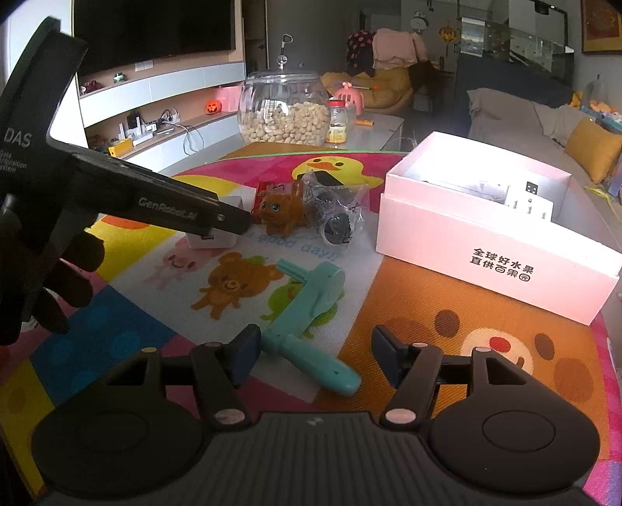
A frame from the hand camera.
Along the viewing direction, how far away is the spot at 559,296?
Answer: roughly 6.2 inches
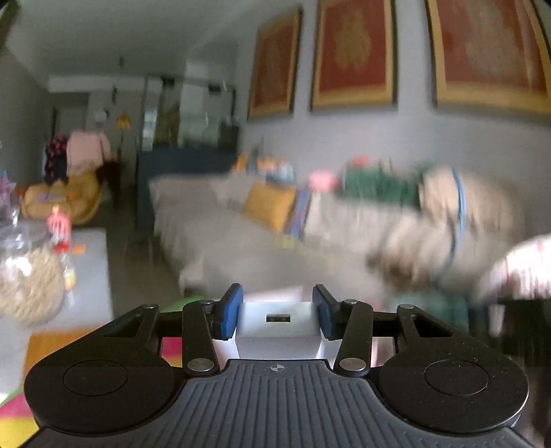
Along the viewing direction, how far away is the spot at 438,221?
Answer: roughly 33.0 inches
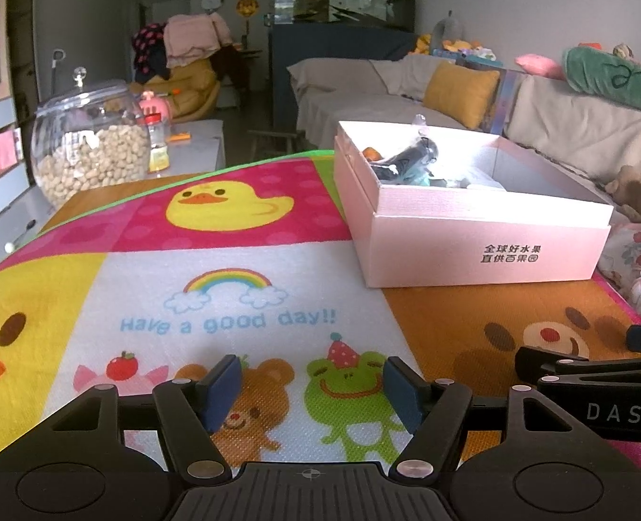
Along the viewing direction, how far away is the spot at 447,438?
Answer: roughly 2.7 inches
